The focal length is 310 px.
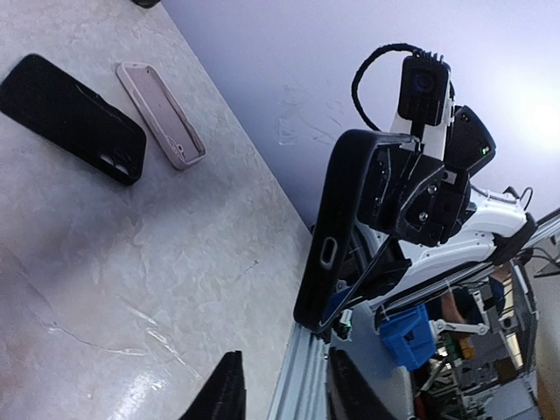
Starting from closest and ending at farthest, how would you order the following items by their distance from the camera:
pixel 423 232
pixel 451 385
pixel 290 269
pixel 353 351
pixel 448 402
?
pixel 423 232 → pixel 290 269 → pixel 353 351 → pixel 448 402 → pixel 451 385

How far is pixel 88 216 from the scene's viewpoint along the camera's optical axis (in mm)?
202

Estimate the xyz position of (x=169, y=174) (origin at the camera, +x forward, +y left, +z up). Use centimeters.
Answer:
(31.5, 11.9, 3.9)

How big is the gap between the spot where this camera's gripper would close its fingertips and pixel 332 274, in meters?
0.03

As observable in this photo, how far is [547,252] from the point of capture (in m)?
0.59

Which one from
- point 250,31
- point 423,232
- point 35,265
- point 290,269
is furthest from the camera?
point 250,31

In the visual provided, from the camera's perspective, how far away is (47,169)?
0.18 meters

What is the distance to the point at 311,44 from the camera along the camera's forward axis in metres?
0.56

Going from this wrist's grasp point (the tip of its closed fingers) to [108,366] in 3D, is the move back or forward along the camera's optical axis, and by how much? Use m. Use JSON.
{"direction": "forward", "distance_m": 0.066}

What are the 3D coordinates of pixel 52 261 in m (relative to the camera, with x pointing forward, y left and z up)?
(0.160, 0.147, -0.032)

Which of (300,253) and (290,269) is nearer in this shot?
(290,269)

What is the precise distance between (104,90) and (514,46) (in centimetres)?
73.8

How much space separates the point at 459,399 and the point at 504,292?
294.4 centimetres

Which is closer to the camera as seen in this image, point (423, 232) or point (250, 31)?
point (423, 232)

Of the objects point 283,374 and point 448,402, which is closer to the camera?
point 283,374

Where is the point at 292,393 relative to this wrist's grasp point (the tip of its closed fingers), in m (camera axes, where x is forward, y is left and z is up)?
(0.215, -0.012, -0.156)

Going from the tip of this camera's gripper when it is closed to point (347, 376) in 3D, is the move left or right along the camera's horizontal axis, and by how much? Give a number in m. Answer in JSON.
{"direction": "right", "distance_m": 0.017}

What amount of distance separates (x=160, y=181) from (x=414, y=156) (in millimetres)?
235

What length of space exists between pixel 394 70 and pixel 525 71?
0.31m

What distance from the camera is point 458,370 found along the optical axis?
3.00 metres

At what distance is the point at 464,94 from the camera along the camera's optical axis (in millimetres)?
532

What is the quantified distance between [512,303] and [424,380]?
312.5 centimetres

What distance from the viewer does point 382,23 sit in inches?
20.23

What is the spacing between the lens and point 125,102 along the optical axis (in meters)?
0.30

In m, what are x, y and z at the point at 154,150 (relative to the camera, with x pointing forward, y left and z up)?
(0.309, 0.135, 0.064)

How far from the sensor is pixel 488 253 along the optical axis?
1.502ft
